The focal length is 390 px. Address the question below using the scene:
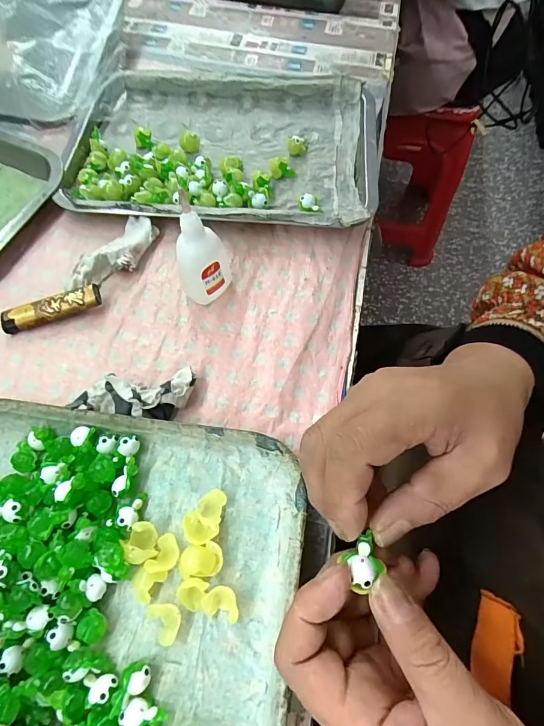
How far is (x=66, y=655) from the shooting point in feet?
0.735

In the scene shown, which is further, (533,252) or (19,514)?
(533,252)

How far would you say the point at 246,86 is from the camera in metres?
0.429

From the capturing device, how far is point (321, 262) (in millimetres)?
360

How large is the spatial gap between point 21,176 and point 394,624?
491 mm

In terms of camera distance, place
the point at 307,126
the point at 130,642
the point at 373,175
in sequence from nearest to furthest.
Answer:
the point at 130,642 < the point at 373,175 < the point at 307,126

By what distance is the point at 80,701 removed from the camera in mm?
213

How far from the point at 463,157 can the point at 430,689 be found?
1.116 metres

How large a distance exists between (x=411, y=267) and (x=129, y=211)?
1.048m

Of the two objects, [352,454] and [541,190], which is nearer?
[352,454]

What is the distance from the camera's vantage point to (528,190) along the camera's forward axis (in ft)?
4.349

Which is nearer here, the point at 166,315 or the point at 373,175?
the point at 166,315

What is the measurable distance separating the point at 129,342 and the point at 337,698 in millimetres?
268

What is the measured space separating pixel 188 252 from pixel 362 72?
0.359m

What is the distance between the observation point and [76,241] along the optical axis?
14.55 inches

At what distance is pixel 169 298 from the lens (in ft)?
1.127

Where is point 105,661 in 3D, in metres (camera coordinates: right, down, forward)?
(-0.097, 0.174, 0.226)

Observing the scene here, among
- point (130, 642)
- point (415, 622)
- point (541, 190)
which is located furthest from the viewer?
point (541, 190)

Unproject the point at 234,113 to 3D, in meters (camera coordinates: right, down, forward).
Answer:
(-0.042, -0.280, 0.437)

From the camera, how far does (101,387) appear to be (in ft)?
0.933

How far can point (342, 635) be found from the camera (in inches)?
7.76

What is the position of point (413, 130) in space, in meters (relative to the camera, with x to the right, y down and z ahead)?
(0.320, -0.525, 0.879)

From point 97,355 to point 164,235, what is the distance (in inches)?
5.27
